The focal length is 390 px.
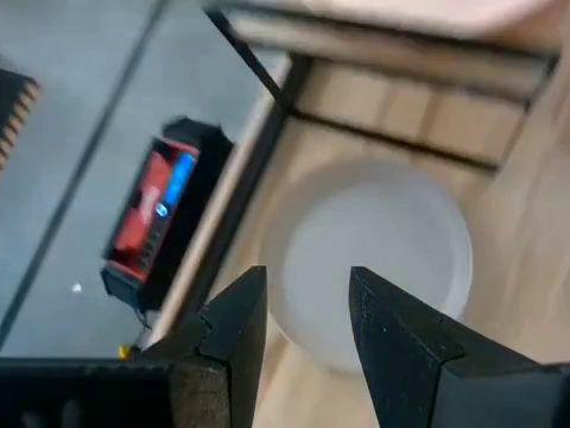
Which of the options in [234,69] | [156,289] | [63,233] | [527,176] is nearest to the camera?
[527,176]

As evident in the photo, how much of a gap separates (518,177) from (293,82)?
0.758 ft

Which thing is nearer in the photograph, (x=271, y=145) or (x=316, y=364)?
(x=316, y=364)

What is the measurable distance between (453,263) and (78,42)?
2.272m

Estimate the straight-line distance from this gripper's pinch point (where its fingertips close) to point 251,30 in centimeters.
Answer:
22.0

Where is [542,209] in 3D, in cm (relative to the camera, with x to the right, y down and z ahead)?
(20.9, -0.3, 31.4)

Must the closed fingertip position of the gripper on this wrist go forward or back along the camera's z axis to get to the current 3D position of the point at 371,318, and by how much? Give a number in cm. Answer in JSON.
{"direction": "back", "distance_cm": 2.4}

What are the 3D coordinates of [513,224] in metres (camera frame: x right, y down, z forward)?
(0.188, 0.008, 0.318)

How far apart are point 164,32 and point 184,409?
6.622ft

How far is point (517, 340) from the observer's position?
0.978 ft

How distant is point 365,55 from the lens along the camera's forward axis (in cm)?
23.5

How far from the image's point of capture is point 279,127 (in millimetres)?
408

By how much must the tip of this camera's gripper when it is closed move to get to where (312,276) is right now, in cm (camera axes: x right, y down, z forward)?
(1.8, 3.9, 25.5)

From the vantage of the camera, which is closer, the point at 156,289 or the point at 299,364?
the point at 299,364

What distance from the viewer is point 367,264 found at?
350mm

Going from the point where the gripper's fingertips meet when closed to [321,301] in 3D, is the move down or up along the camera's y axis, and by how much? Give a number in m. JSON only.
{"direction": "down", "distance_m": 0.061}

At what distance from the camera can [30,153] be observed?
190.8 centimetres

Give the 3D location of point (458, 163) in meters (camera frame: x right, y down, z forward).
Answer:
(0.154, -0.045, 0.344)

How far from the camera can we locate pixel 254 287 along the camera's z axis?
0.291 ft

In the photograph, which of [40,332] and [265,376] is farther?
[40,332]

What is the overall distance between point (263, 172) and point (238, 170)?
0.086ft

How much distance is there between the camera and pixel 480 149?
0.341 meters

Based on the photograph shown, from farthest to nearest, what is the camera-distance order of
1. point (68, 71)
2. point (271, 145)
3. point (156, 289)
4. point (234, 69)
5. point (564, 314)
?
point (68, 71) → point (234, 69) → point (156, 289) → point (271, 145) → point (564, 314)

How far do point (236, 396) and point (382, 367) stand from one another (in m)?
0.034

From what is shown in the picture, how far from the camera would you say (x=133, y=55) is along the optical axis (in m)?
1.815

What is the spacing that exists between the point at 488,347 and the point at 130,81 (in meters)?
1.981

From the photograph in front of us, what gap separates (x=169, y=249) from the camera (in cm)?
102.4
